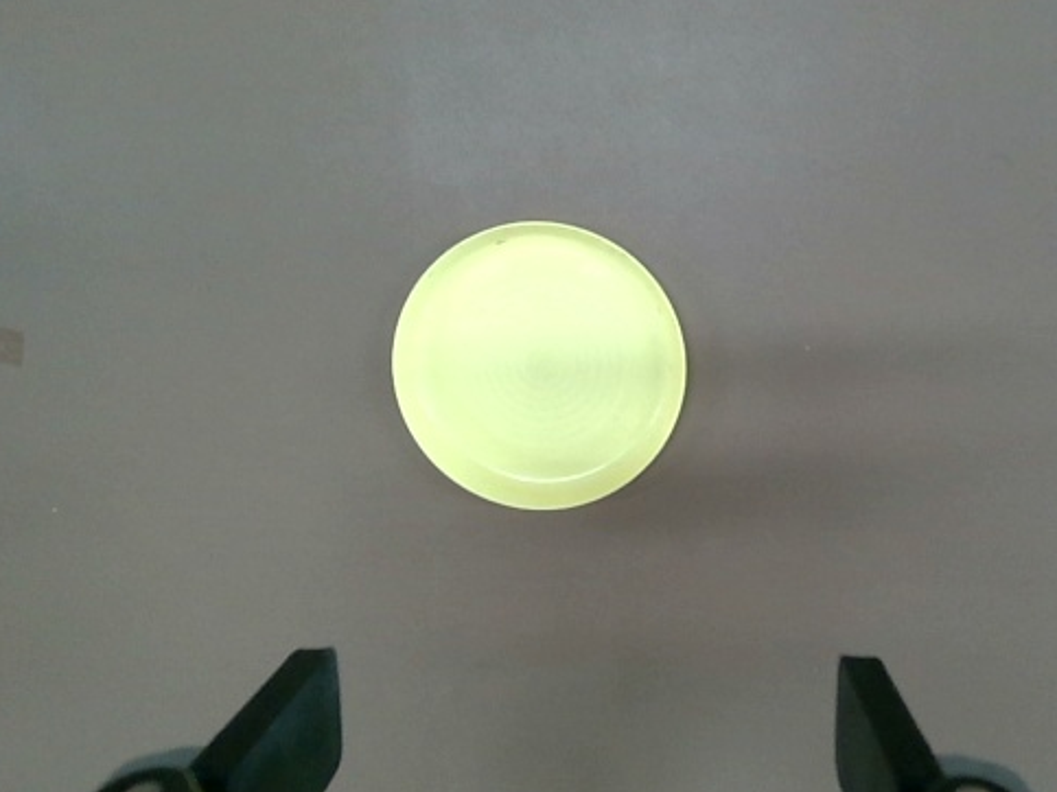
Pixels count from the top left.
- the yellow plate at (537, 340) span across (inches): 7.4
